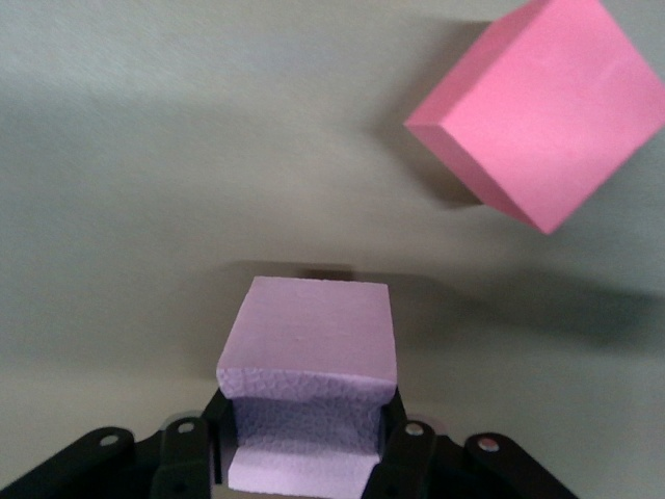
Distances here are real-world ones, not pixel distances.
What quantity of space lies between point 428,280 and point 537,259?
0.060 meters

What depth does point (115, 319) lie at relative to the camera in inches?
8.48

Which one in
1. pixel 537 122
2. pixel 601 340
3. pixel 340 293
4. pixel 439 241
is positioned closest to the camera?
pixel 537 122

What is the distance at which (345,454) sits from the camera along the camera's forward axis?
0.460 feet

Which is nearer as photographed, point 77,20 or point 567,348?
point 77,20

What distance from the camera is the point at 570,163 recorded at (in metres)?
0.141

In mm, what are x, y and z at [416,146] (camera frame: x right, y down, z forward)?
(39, -52, 194)

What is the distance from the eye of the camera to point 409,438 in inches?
4.39

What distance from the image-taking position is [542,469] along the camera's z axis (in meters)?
0.098

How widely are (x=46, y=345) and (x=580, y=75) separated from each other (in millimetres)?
277

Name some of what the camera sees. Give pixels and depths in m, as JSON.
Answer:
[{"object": "pale pink block", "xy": [308, 359], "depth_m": 0.131}]

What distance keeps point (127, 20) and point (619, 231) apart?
260 mm

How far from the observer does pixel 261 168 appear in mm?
195

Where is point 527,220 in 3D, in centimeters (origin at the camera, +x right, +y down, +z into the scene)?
(7.4, -1.3, 15.4)

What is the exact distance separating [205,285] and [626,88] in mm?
197

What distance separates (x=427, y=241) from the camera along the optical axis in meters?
0.209

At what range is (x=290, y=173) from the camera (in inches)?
7.71

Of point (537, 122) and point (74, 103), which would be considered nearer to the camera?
point (537, 122)
